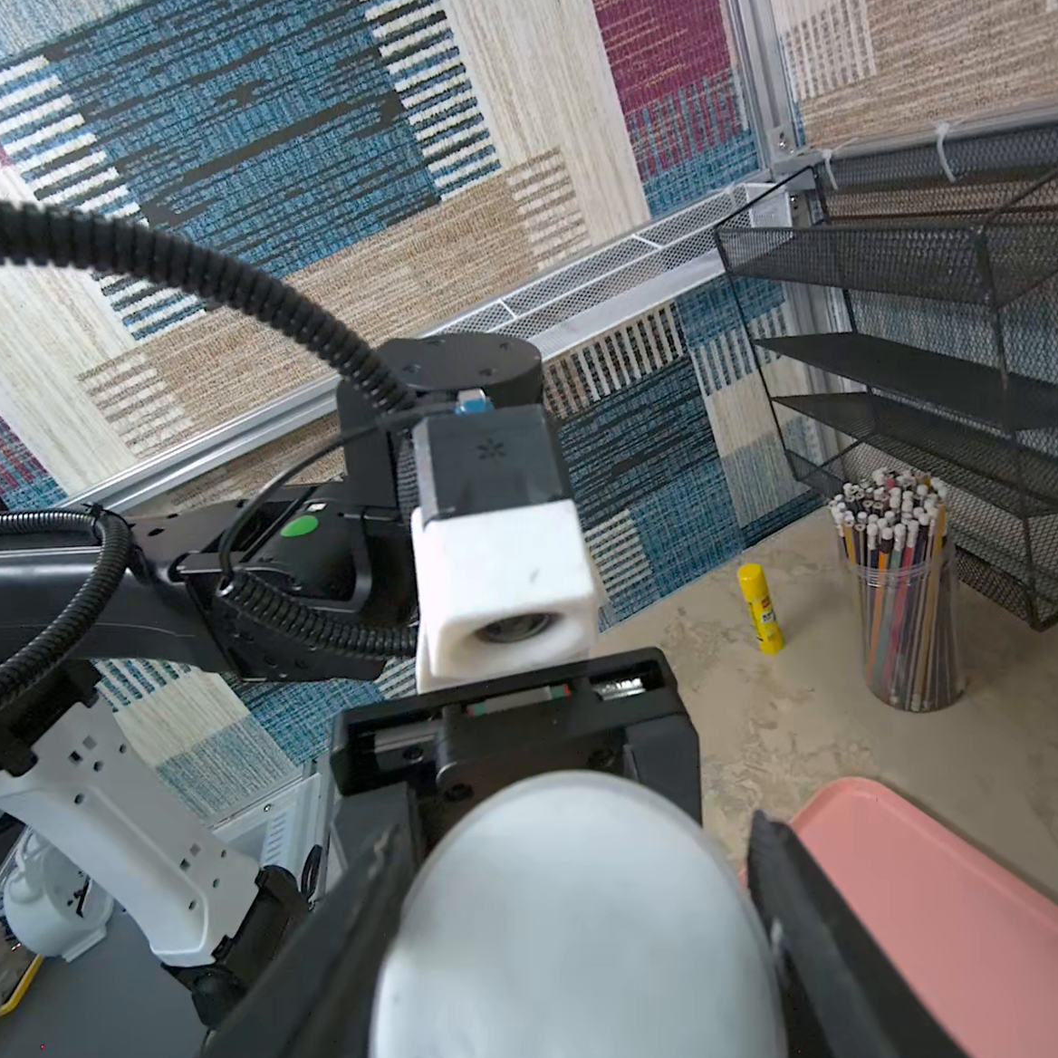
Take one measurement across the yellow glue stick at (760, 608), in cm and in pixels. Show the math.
Actual size ≈ 10.2 cm
Edges: (747, 563), (774, 653)
Size in pixels = sqrt((774 - 747)^2 + (653 - 563)^2) = 94 px
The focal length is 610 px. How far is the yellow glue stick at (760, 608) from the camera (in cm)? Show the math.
Distance = focal length * actual size / size in pixels = 610 * 10.2 / 94 = 66.2 cm
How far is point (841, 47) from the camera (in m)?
0.564
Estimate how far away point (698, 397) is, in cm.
78.5
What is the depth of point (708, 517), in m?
0.855
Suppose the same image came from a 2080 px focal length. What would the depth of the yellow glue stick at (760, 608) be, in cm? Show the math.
Distance = focal length * actual size / size in pixels = 2080 * 10.2 / 94 = 225.7 cm
